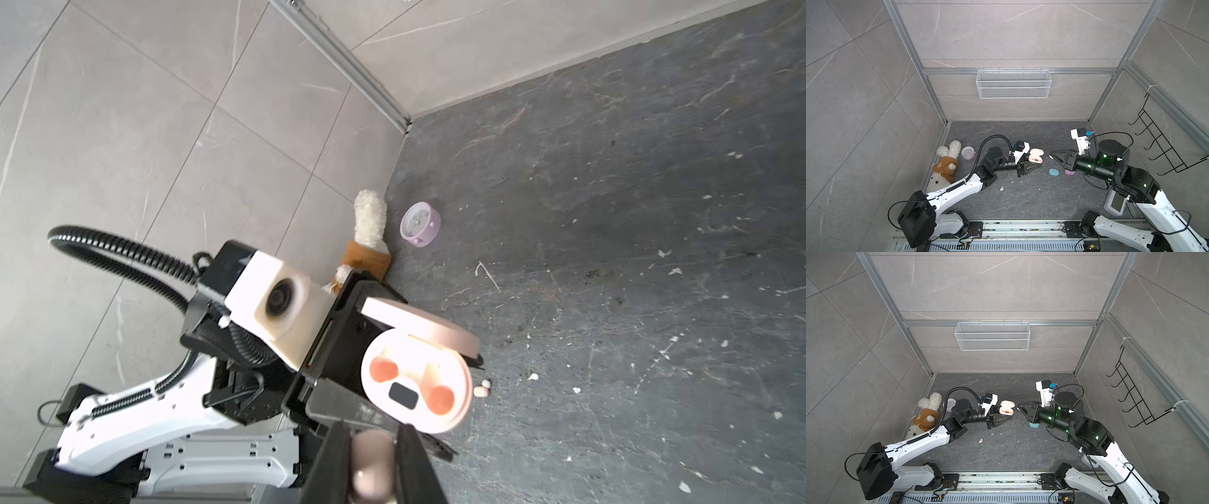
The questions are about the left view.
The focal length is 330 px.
**is the earbud seen at (370, 470) nearer to camera compared to the charging case seen at (415, 387)**
yes

**How far from the camera would you say the point at (451, 286) is, in centimeters?**
about 61.3 centimetres

**Identify the one closer to the camera: the point at (769, 498) or the point at (112, 48).**
the point at (769, 498)

